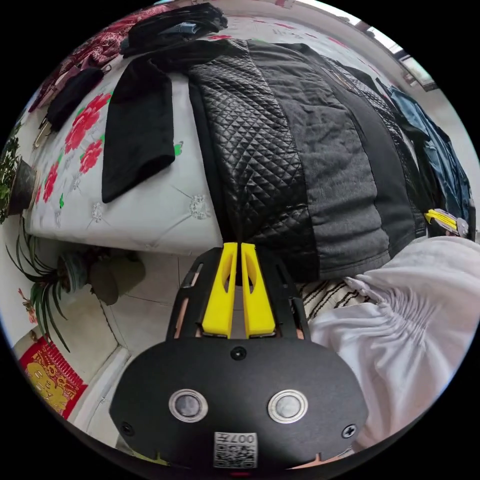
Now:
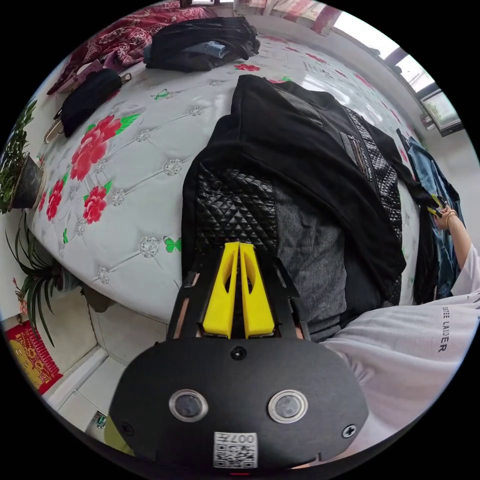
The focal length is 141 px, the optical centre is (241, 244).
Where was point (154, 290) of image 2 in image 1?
[159, 211]
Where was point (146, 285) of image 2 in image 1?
[149, 208]
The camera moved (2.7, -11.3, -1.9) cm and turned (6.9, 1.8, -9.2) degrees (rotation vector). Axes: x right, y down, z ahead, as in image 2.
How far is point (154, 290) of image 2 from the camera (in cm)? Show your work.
Same point in image 1: (159, 211)
Lens distortion: too large to triangulate
Depth ≈ 18.9 cm
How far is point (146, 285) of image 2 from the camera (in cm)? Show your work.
Same point in image 1: (149, 208)
Lens distortion: too large to triangulate
Depth ≈ 18.7 cm
